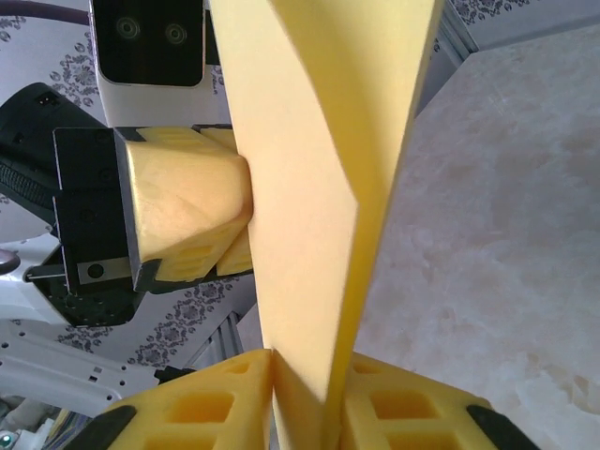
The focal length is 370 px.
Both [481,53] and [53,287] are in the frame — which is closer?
[53,287]

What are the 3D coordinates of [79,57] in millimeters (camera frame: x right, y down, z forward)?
(-353, -274, 583)

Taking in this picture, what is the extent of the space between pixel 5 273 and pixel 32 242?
34 millimetres

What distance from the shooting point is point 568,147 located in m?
0.402

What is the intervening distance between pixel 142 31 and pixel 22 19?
1.930 feet

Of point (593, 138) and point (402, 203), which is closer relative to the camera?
point (593, 138)

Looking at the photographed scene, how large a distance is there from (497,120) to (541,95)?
5.9cm

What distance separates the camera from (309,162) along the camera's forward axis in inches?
2.41

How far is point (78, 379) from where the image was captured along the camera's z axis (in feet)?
1.251

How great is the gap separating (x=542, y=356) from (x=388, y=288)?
7.90 inches

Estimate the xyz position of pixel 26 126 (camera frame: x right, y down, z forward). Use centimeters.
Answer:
(-14.4, -5.4, 19.2)

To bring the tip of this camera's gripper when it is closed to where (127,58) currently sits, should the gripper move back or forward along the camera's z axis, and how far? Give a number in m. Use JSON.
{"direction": "forward", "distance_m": 0.055}

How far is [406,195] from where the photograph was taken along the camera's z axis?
1.888 ft

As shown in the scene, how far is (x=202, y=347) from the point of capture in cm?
76.3

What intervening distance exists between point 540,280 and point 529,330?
5.0cm

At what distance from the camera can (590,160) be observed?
0.372 m

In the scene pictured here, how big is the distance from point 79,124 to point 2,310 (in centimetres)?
17.5

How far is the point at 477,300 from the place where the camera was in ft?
1.206

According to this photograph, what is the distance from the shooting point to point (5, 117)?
188 mm

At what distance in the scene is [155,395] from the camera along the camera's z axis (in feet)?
0.224

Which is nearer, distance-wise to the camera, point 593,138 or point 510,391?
point 510,391

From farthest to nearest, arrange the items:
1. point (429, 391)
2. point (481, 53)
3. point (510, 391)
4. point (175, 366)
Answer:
point (175, 366), point (481, 53), point (510, 391), point (429, 391)

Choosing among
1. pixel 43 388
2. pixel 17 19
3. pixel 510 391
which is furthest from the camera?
pixel 17 19

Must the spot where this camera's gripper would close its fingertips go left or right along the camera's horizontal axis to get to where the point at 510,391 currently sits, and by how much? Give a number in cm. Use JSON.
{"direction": "right", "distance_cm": 16.9}

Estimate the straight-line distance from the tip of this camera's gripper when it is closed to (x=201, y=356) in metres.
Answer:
0.716

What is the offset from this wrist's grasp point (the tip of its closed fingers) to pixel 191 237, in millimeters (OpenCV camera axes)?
(-29, -33, 2)

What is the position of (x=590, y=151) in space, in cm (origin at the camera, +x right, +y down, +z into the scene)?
(30.1, -8.1, 37.9)
